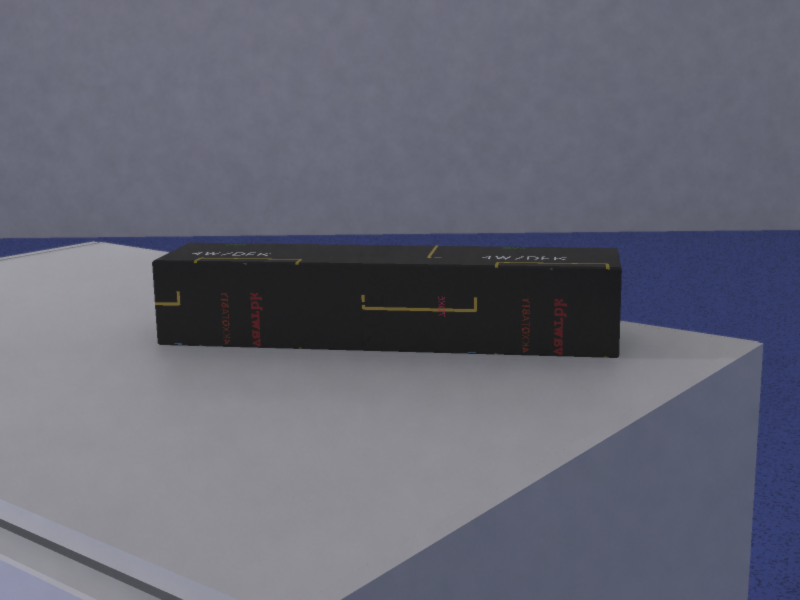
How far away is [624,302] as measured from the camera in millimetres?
3022

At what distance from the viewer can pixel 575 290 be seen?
0.451m

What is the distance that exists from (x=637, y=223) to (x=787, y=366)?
1.836m

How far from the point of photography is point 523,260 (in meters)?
0.465

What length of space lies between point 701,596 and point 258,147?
151.00 inches

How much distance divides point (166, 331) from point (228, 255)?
44mm

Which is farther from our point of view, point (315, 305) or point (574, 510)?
point (315, 305)

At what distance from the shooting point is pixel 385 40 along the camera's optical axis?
4052 mm

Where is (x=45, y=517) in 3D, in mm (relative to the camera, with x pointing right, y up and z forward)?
(-101, -62, 307)

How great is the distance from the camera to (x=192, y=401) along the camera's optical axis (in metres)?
0.408

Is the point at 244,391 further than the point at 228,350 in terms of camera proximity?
No

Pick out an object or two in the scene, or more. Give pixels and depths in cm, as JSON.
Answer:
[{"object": "box", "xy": [391, 298], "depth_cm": 46.5}]

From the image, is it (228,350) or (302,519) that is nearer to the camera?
(302,519)

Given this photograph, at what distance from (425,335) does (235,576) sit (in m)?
0.210

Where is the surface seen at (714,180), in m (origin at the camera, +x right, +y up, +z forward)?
(1.206, 0.458, 4.128)

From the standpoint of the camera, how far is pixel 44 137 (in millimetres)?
4179

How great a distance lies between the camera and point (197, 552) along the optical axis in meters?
0.284

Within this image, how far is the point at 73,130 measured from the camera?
4.169 meters
